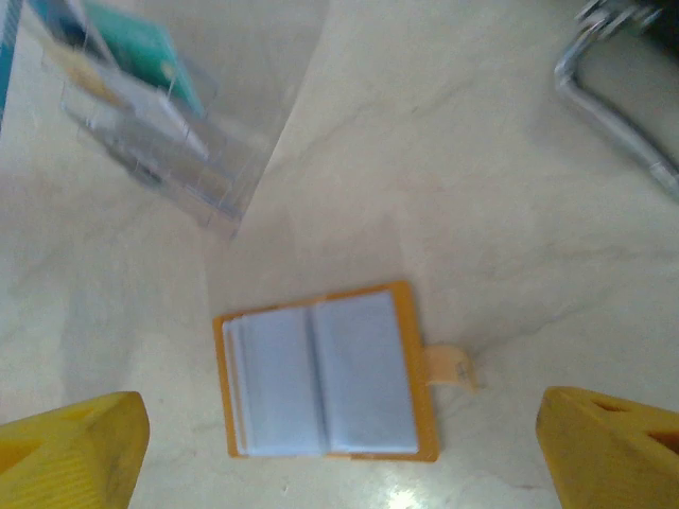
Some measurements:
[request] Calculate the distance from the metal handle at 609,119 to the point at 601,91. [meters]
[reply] My estimate is 0.019 m.
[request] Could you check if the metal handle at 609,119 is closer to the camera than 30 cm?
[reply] yes
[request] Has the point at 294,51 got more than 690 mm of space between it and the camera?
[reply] no
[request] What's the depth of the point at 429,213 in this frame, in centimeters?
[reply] That's 25.2 cm.
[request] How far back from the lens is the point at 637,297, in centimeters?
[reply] Somewhere near 19.9 cm.
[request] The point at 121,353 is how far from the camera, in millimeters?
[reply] 386 mm.
